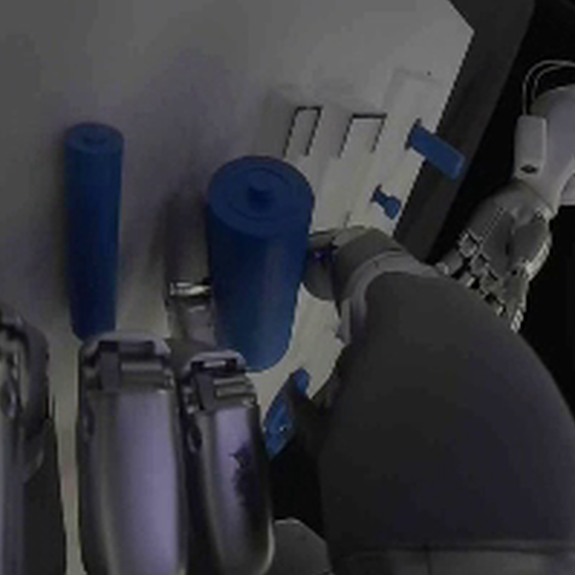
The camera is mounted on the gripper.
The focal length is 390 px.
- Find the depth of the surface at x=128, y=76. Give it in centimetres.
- about 9.0 cm
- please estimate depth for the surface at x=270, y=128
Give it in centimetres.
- about 14.9 cm
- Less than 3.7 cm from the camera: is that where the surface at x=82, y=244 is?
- no
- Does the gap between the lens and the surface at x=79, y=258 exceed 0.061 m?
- yes
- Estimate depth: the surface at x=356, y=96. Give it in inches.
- about 7.6 in
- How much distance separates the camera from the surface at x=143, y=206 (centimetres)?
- about 11.7 cm
